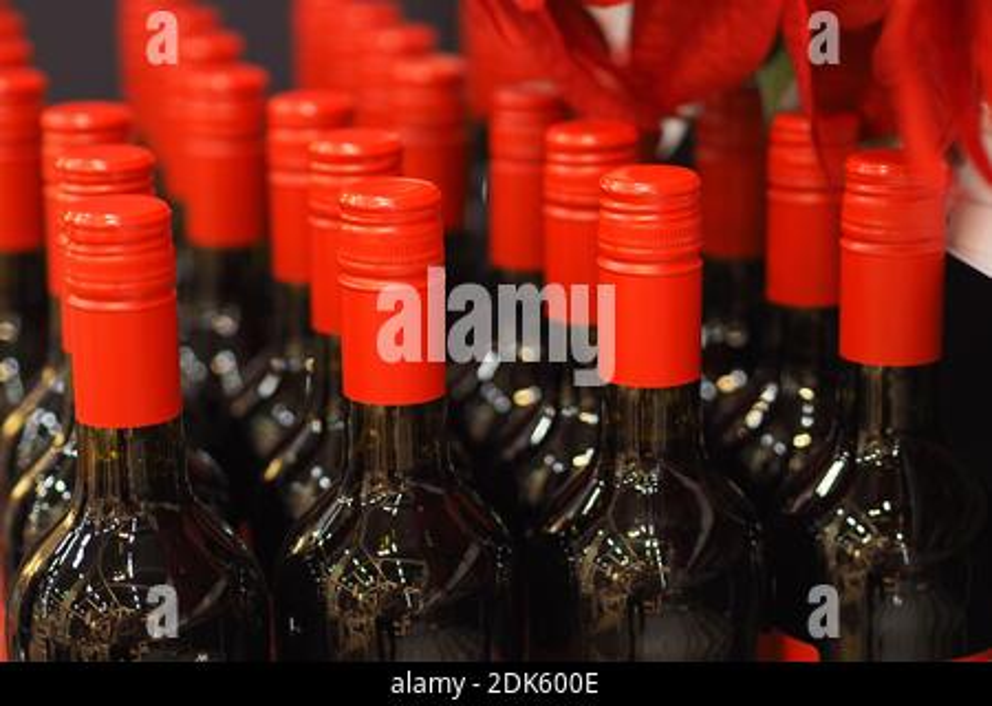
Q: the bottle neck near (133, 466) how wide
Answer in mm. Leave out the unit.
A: 29
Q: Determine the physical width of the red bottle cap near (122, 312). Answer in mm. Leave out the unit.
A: 28
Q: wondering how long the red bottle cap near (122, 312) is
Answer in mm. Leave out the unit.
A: 61
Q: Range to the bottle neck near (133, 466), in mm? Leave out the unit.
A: 864
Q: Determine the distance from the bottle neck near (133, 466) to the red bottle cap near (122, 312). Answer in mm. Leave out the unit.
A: 63
